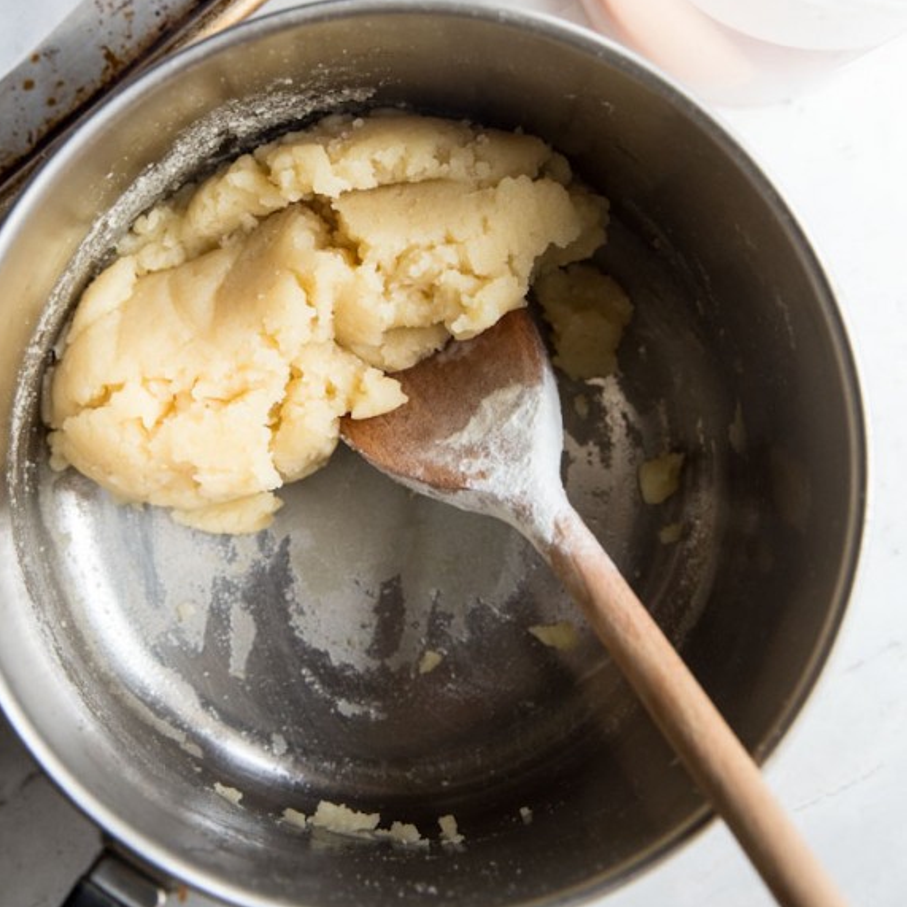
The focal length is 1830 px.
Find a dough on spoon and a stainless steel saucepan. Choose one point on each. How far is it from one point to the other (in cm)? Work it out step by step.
Dough on spoon: pixel (301, 302), depth ~ 42.8 cm
Stainless steel saucepan: pixel (377, 567), depth ~ 47.0 cm
Offset in the image plane ~ 7.1 cm
Depth offset = 47.0 - 42.8 = 4.2 cm
Straight-line distance = sqrt(offset in the image plane**2 + depth offset**2) = sqrt(7.1**2 + 4.2**2) = 8.2 cm
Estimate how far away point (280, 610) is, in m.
0.467
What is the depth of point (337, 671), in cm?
46.6
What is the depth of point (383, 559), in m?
0.470
